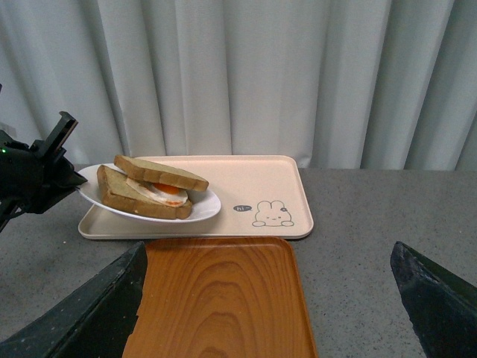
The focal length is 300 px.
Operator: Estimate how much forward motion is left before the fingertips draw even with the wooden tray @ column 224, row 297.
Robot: around 17.0 cm
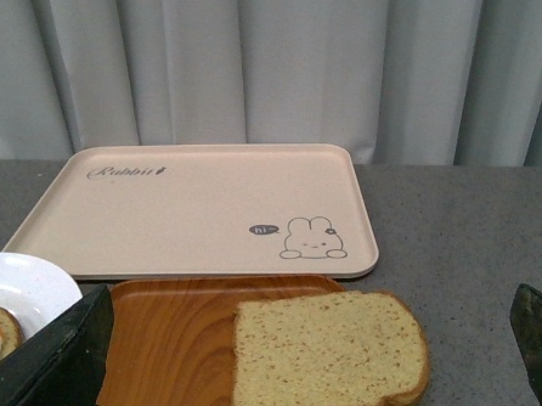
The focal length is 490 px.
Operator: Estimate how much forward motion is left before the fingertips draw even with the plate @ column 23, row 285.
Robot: around 25.3 cm
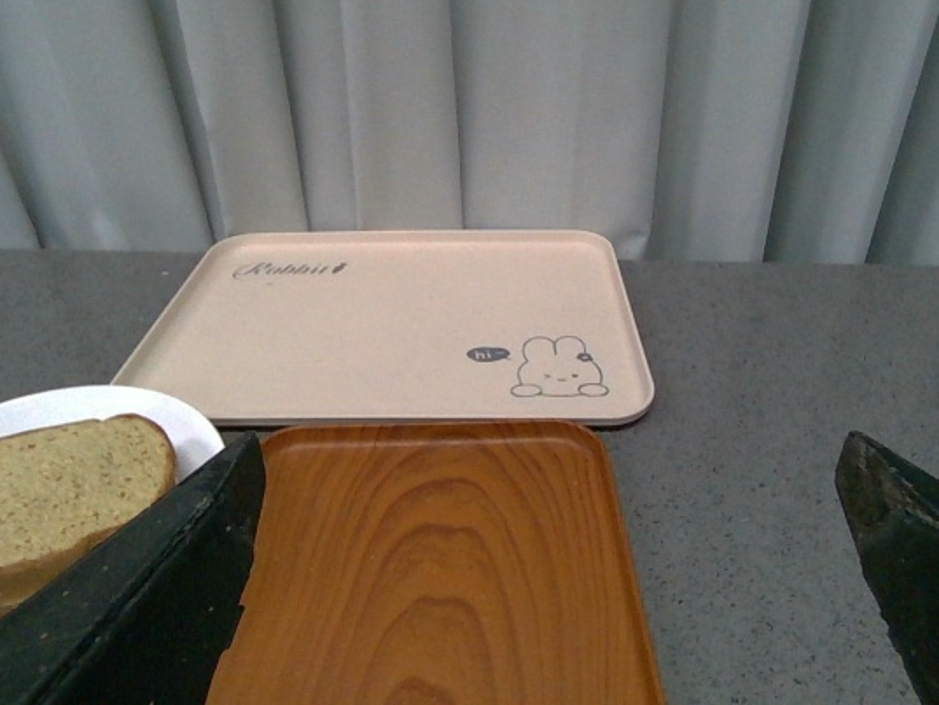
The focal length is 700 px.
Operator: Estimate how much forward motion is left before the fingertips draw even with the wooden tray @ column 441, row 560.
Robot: around 17.3 cm
